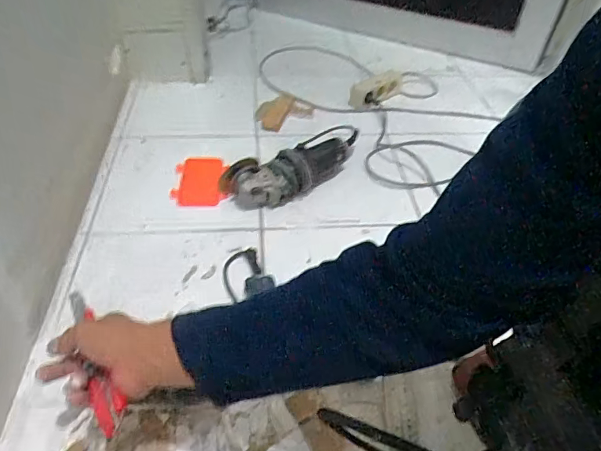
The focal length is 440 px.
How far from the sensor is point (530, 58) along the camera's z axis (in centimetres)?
124.1

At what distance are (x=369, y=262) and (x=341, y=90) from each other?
1.00 meters

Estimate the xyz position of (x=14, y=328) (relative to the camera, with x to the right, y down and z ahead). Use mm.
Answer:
(-377, 136, 585)

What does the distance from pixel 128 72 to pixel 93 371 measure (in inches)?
33.55

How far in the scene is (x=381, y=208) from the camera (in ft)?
3.31

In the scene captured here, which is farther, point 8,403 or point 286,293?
point 8,403

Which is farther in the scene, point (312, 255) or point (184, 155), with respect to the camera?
point (184, 155)

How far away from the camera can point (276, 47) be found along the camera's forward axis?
1345 millimetres

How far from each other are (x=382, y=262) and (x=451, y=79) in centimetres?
109.1

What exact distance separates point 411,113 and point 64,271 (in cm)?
85.0

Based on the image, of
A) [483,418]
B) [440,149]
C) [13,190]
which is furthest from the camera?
[440,149]

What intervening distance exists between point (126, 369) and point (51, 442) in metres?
0.23

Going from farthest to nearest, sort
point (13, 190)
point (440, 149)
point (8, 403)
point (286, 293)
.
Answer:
point (440, 149) → point (13, 190) → point (8, 403) → point (286, 293)

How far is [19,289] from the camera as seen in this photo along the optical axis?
59.8 cm

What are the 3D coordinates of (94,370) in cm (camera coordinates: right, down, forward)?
(-20.4, 14.3, 43.8)

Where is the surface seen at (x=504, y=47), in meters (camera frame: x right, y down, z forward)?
(0.596, -0.519, 1.294)

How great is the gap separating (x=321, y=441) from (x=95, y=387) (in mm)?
266

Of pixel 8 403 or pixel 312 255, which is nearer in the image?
pixel 8 403

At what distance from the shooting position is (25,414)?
54.9cm

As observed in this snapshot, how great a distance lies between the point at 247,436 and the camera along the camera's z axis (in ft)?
1.76

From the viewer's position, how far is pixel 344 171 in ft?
3.08

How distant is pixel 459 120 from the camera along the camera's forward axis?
1116 millimetres

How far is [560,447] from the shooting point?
266 millimetres
